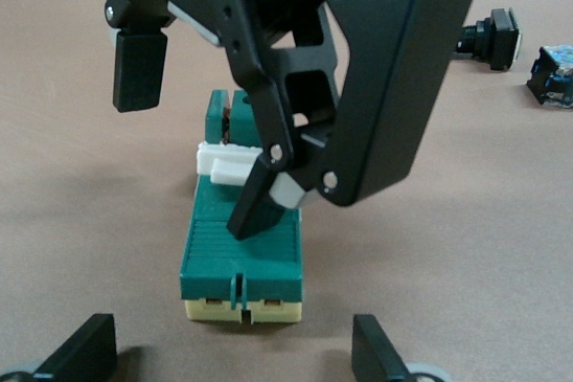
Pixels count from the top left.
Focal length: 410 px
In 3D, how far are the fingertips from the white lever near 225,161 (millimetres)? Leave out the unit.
72
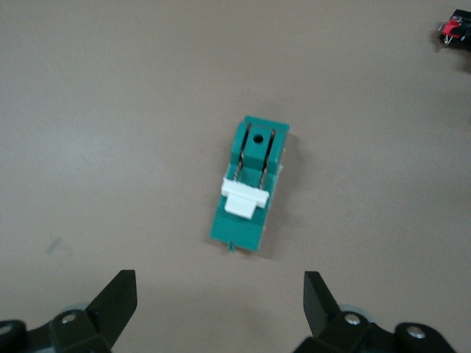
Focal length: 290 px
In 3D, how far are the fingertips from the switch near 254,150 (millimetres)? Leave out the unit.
117
